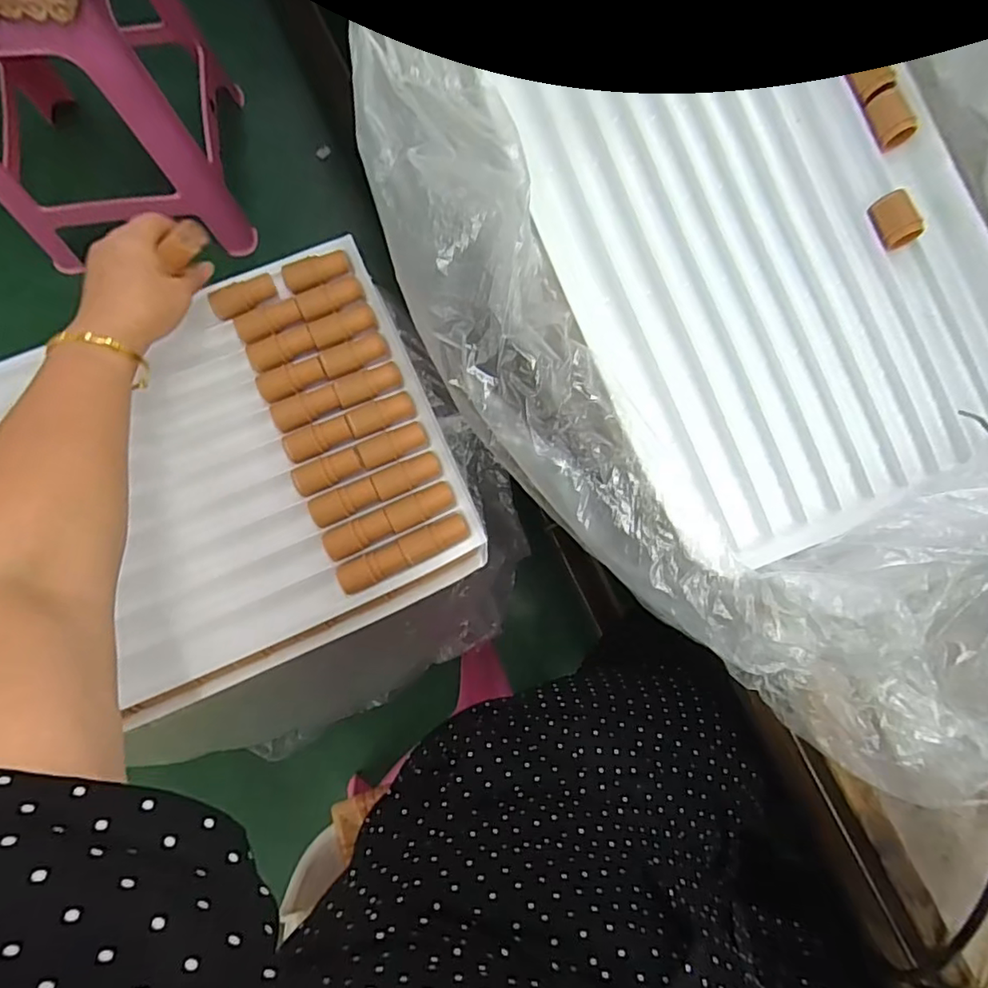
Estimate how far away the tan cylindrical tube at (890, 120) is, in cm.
43.2
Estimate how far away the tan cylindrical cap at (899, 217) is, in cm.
41.7
